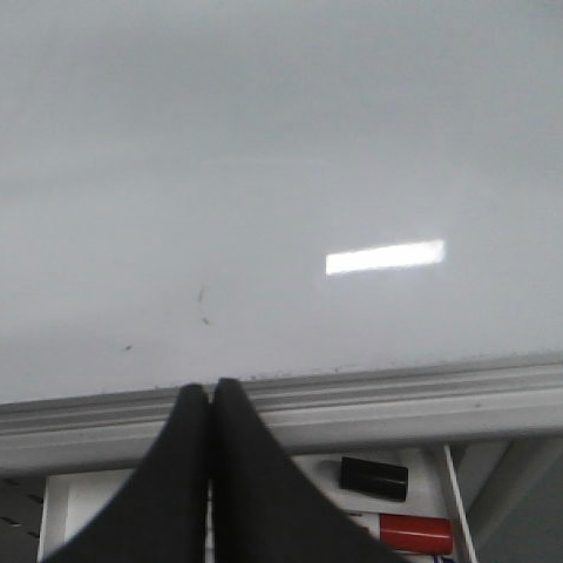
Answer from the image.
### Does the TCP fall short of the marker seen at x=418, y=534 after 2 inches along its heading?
Yes

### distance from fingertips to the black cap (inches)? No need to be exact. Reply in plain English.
Around 8 inches to the black cap.

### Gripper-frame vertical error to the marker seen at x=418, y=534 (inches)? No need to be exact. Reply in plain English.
Should be 5 inches down.

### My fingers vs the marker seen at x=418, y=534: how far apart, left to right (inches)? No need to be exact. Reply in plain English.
4 inches right or so.

